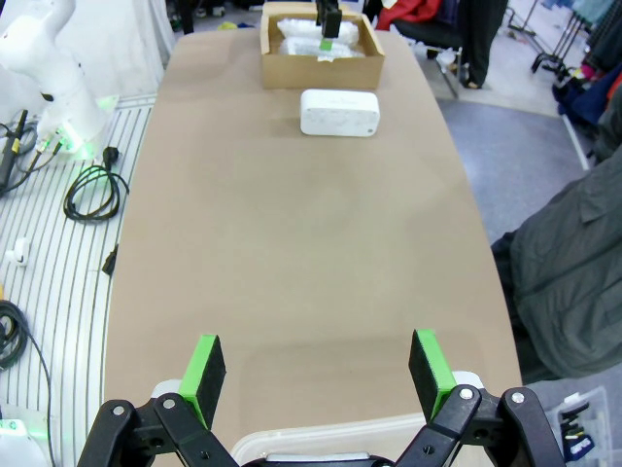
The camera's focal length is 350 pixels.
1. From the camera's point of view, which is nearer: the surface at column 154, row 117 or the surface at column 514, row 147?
the surface at column 154, row 117
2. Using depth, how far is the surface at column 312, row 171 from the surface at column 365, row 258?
about 17.5 cm
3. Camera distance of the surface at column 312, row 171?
about 58.5 cm
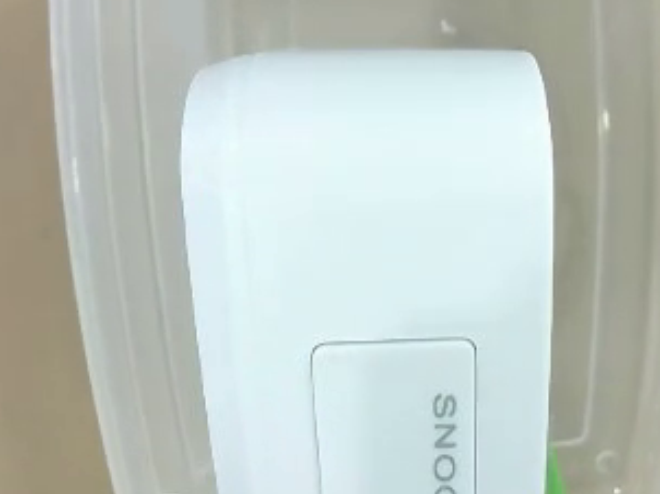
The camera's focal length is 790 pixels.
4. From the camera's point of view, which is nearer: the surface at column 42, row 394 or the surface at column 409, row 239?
the surface at column 409, row 239
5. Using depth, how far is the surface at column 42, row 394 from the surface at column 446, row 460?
about 29.7 cm
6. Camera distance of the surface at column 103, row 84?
about 21.4 cm
